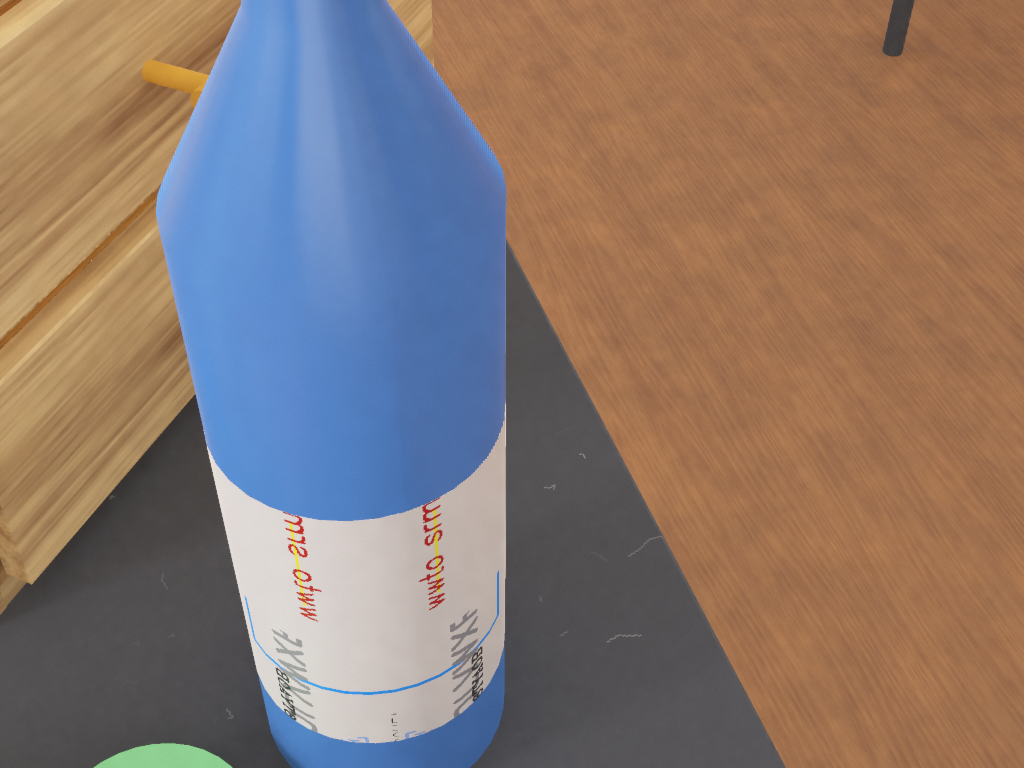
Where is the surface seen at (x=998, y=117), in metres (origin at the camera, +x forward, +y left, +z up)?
(1.846, -0.648, 0.355)

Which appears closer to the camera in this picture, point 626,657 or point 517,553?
point 626,657

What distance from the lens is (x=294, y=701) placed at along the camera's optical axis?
1.484 ft

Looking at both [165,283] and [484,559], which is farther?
[165,283]

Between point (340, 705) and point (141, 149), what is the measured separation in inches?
8.63

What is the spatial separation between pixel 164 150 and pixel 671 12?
1612 mm

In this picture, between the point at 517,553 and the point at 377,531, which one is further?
the point at 517,553

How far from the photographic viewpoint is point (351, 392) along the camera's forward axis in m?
0.34

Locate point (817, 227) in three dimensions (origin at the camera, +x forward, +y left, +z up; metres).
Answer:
(1.679, -0.370, 0.190)

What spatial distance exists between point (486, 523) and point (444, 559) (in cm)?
1.8

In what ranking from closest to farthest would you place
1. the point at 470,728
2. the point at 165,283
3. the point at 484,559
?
the point at 484,559 < the point at 470,728 < the point at 165,283

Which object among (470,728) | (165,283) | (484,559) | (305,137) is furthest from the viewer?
(165,283)

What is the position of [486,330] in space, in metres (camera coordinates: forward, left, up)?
(0.357, 0.007, 0.014)

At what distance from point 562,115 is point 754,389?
1.790 feet

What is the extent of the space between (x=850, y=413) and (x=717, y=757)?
1008 mm

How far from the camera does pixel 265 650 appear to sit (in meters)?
0.44

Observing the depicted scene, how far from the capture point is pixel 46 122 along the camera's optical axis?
0.46 metres

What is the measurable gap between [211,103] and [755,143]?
155.1 cm

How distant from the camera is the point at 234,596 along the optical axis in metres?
0.55

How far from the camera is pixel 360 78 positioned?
0.31 m

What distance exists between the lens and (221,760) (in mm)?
475

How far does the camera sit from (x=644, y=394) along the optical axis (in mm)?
1478

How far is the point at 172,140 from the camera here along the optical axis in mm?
531
